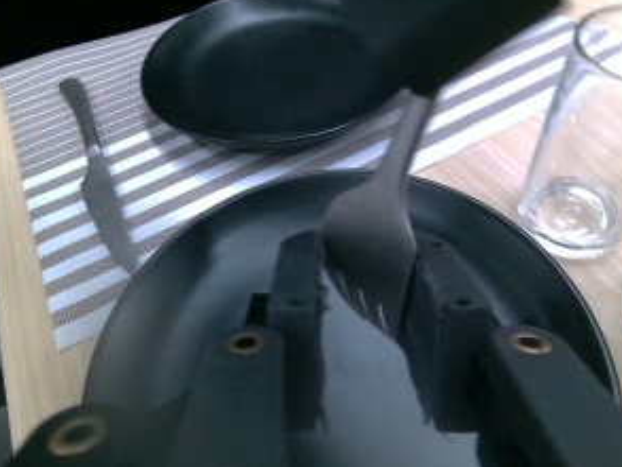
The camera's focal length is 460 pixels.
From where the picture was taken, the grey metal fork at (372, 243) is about 99mm away.
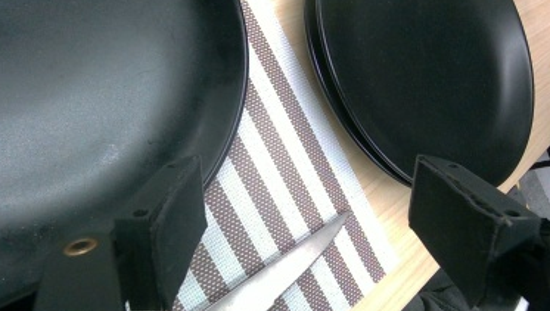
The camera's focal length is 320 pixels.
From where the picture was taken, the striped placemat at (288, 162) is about 191mm away.
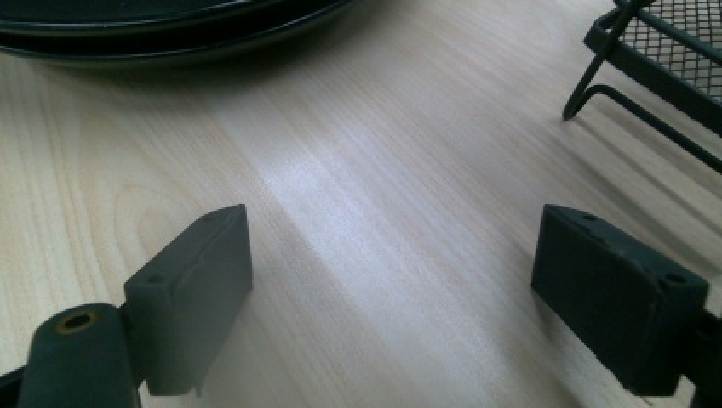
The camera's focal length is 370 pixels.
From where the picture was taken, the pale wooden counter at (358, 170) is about 119mm away.
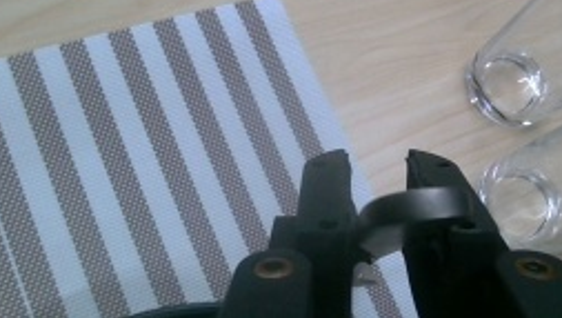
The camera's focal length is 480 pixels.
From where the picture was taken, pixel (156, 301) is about 218mm away.
